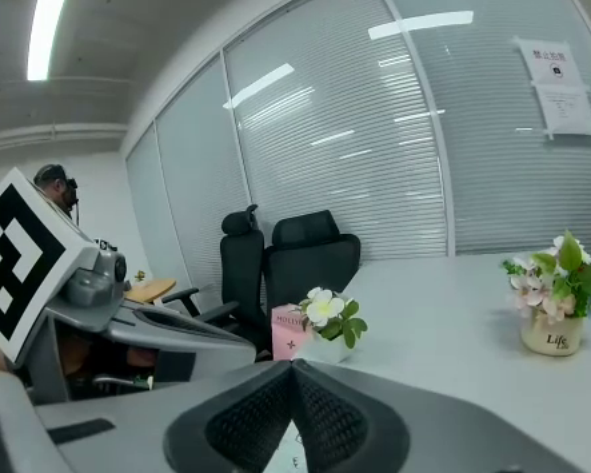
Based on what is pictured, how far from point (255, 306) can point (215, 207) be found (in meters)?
0.888

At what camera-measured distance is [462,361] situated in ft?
0.840

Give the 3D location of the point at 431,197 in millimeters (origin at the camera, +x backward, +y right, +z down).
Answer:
(-810, 603, -188)

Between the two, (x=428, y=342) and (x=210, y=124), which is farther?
(x=210, y=124)

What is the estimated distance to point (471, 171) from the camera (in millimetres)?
709

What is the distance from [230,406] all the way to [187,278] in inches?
89.53

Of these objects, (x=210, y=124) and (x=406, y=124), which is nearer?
(x=406, y=124)

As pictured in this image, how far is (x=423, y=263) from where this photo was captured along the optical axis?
2.533ft

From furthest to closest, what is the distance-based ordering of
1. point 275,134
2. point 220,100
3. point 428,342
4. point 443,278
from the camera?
1. point 220,100
2. point 275,134
3. point 443,278
4. point 428,342

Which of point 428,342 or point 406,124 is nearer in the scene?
point 428,342

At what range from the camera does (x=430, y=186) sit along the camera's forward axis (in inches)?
31.77

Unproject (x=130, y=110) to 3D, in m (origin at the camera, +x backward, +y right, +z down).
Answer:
(-2.032, -2.133, -1.734)

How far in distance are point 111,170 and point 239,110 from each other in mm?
2429

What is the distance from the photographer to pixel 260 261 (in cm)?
103.2

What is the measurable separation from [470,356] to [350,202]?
833mm

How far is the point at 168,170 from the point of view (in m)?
1.775

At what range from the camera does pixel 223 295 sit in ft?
4.136

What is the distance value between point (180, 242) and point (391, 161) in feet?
6.412

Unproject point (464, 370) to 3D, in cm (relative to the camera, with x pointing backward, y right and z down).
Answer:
(-23.5, 28.9, 21.5)

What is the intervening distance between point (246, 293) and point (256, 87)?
4.115 feet

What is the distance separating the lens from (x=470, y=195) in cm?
72.8

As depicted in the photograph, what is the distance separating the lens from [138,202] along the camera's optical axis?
232.1 cm

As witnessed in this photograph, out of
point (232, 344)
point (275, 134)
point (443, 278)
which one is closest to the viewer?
point (232, 344)
